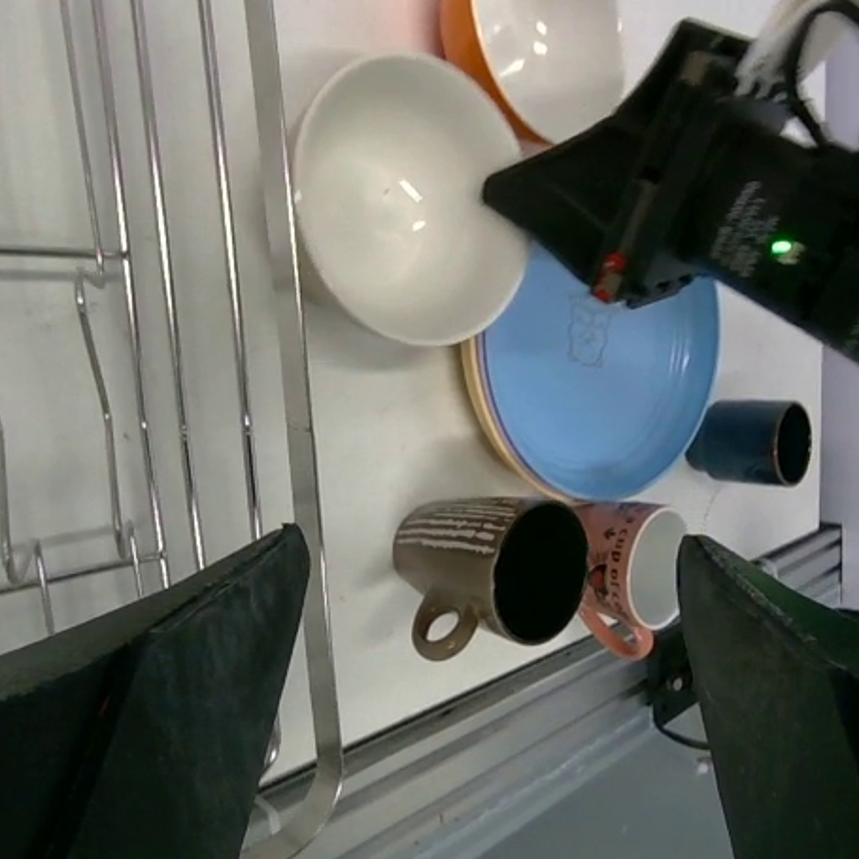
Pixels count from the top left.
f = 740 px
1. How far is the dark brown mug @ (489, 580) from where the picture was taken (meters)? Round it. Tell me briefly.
The depth of the dark brown mug @ (489, 580) is 0.32 meters.
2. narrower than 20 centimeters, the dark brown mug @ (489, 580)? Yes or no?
yes
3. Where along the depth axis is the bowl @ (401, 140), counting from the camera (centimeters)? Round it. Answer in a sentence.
The estimated depth of the bowl @ (401, 140) from the camera is 33 centimeters.
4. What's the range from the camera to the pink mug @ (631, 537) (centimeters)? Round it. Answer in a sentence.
The estimated depth of the pink mug @ (631, 537) from the camera is 39 centimeters.
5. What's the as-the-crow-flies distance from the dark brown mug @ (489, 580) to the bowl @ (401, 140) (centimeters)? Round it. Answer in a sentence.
The segment joining the dark brown mug @ (489, 580) and the bowl @ (401, 140) has a length of 20 centimeters.
